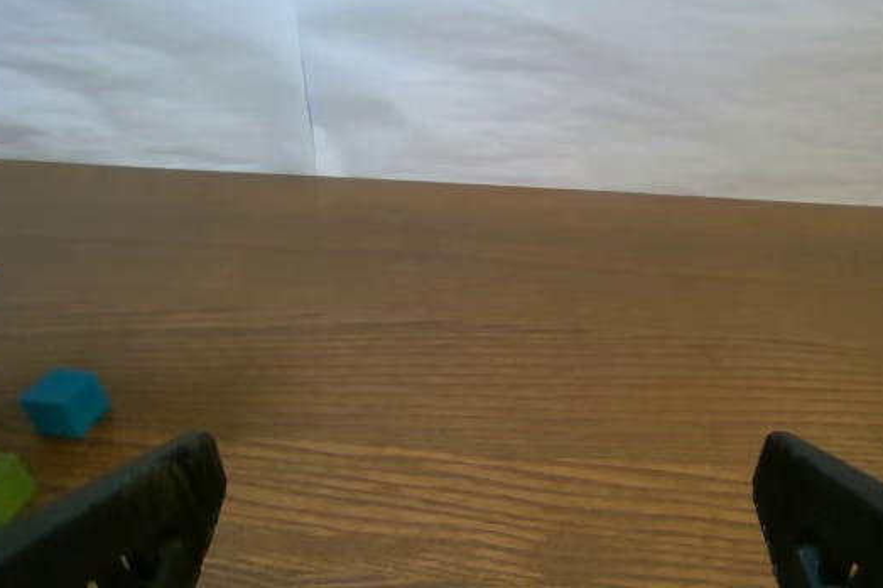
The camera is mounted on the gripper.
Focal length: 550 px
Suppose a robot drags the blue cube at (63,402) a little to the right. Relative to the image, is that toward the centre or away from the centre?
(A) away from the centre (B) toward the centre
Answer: (B) toward the centre
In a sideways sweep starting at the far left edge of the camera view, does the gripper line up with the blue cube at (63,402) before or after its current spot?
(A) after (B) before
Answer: (B) before
